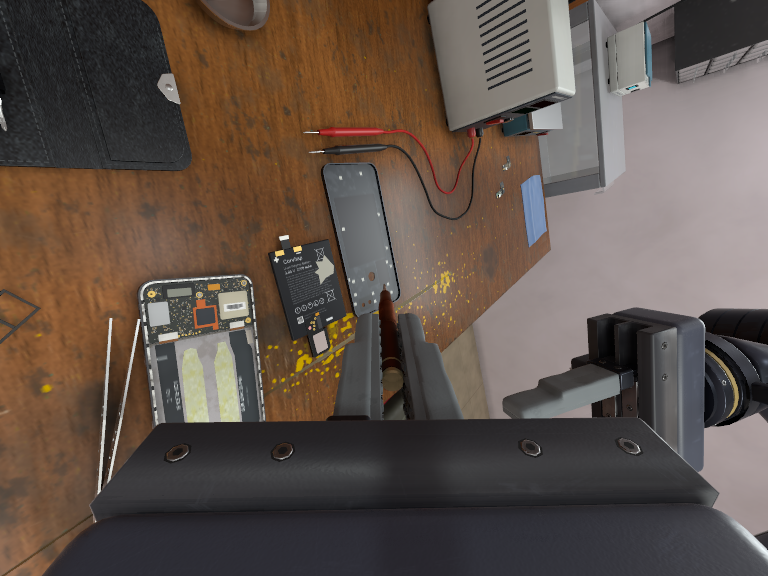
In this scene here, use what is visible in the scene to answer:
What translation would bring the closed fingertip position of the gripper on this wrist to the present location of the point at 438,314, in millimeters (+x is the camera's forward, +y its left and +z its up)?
(293, -75, -16)

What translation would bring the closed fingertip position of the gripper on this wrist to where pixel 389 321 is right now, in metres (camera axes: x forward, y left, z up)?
(-0.002, -0.001, 0.005)

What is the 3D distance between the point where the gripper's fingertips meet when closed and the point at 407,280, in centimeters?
24.6

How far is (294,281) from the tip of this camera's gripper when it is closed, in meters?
0.15

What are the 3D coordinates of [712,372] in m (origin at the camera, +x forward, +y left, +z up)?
(0.210, -0.213, -0.055)

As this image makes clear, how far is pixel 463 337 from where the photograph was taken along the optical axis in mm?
2028

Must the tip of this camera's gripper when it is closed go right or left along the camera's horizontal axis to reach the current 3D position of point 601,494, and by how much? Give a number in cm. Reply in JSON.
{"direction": "right", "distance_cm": 3.6}

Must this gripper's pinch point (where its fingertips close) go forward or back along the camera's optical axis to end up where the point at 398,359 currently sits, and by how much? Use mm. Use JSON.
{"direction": "back", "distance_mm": 32}

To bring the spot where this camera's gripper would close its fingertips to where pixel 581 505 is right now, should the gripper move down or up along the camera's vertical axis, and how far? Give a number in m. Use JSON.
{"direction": "down", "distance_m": 0.017}

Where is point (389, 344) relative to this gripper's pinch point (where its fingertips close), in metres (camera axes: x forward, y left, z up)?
(-0.022, 0.000, -0.003)

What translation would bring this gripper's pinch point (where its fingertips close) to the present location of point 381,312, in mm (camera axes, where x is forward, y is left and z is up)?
(11, 3, 9)

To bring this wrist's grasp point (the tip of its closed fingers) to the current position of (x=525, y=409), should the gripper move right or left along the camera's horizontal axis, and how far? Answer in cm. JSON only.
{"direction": "right", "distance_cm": 8.2}

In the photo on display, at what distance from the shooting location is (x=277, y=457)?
0.208 ft

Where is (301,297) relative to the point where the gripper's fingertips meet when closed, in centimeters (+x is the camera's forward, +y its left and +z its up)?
(12.6, 7.5, 1.3)

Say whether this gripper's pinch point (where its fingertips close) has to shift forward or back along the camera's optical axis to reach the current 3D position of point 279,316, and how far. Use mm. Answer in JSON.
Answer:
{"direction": "forward", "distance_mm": 114}

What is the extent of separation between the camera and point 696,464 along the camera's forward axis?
21.8cm

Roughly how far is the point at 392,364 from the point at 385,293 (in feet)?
0.25

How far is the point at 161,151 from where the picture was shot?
21.1 cm
